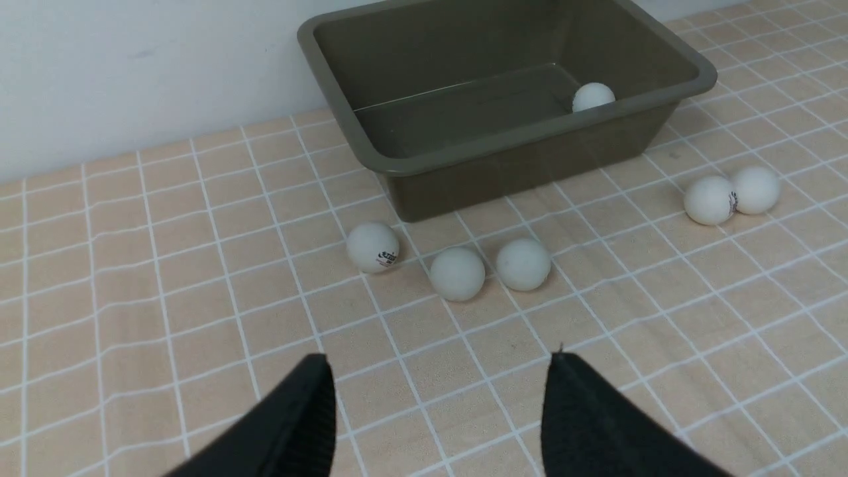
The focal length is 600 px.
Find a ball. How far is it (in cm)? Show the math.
Location: (372, 239)
Opposite edges: (361, 223), (384, 269)
Apparent span = √((384 − 361)² + (269 − 223)²) = 51 px
Actual span ≈ 3.9 cm
Depth = focal length × actual span ÷ apparent span = 600 × 3.9 ÷ 51 = 45.9 cm
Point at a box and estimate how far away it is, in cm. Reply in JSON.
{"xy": [452, 75], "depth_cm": 61.9}
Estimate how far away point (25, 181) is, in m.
0.533
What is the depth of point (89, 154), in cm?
55.5
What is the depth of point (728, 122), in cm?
59.4
